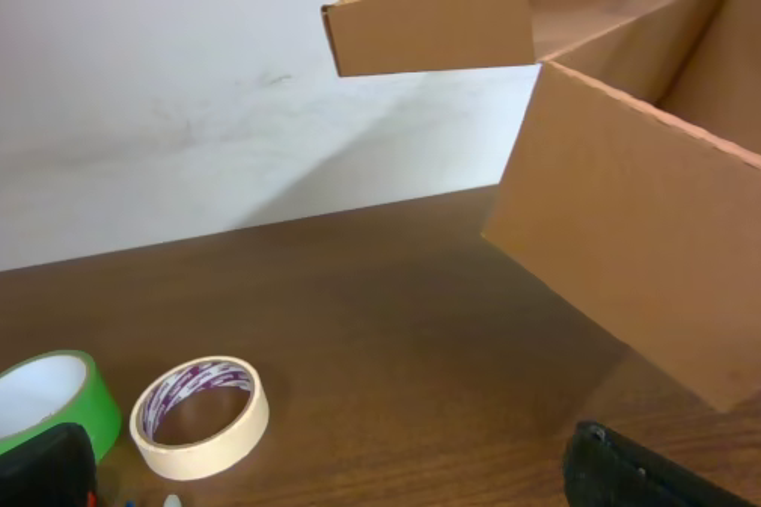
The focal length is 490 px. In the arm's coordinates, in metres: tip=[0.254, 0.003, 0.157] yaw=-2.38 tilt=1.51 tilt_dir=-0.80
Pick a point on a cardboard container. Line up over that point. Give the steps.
Cardboard container: pixel (654, 210)
Going straight down, the gripper lands: below the image
Offset right in the image ≈ 0.122 m
Offset up in the image ≈ 0.106 m
Image right, in the arm's axes = (cos(yaw), sin(yaw)) = (cos(-2.38), sin(-2.38)) = (-0.724, -0.690)
Image up, in the arm's axes = (-sin(yaw), cos(yaw)) = (0.690, -0.724)
Move = offset right × image right + offset up × image up = 0.122 × (-0.724, -0.690) + 0.106 × (0.690, -0.724) = (-0.015, -0.161) m
New position = tip + move = (0.254, 0.003) + (-0.015, -0.161) = (0.239, -0.158) m
Length of the move = √((-0.015)² + (-0.161)²) = 0.162 m
Lined up before the move (within 0.02 m)? 0.162 ≥ 0.02, so no
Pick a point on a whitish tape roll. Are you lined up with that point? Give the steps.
Whitish tape roll: pixel (183, 462)
Going straight down, the gripper lands: below the image
Offset right in the image ≈ -0.119 m
Offset up in the image ≈ 0.135 m
Image right, in the arm's axes = (cos(yaw), sin(yaw)) = (cos(-2.38), sin(-2.38)) = (-0.724, -0.690)
Image up, in the arm's axes = (-sin(yaw), cos(yaw)) = (0.690, -0.724)
Move = offset right × image right + offset up × image up = -0.119 × (-0.724, -0.690) + 0.135 × (0.690, -0.724) = (0.179, -0.016) m
New position = tip + move = (0.254, 0.003) + (0.179, -0.016) = (0.433, -0.013) m
Length of the move = √(0.179² + (-0.016)²) = 0.180 m
Lined up (within 0.02 m)? 0.180 ≥ 0.02, so no
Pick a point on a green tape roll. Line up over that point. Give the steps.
Green tape roll: pixel (48, 393)
Going straight down, the gripper lands: below the image
Offset right in the image ≈ -0.238 m
Offset up in the image ≈ 0.202 m
Image right, in the arm's axes = (cos(yaw), sin(yaw)) = (cos(-2.38), sin(-2.38)) = (-0.724, -0.690)
Image up, in the arm's axes = (-sin(yaw), cos(yaw)) = (0.690, -0.724)
Move = offset right × image right + offset up × image up = -0.238 × (-0.724, -0.690) + 0.202 × (0.690, -0.724) = (0.312, 0.018) m
New position = tip + move = (0.254, 0.003) + (0.312, 0.018) = (0.566, 0.021) m
Length of the move = √(0.312² + 0.018²) = 0.313 m
Lined up before the move (within 0.02 m)? 0.313 ≥ 0.02, so no
